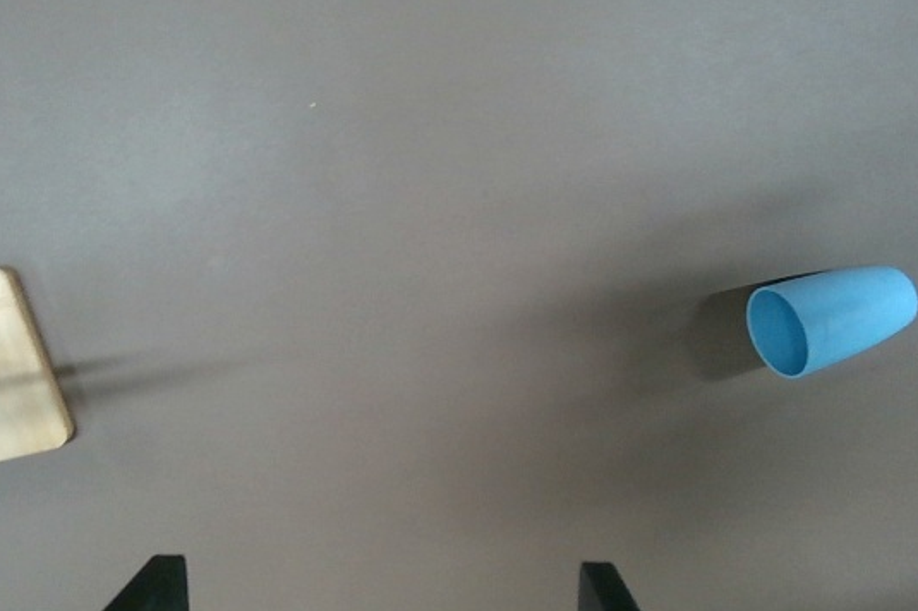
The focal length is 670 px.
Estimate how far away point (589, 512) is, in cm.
61.9
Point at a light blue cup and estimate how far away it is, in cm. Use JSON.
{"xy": [810, 321], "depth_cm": 50.3}
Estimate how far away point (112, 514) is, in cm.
60.1
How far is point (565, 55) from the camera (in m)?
0.518
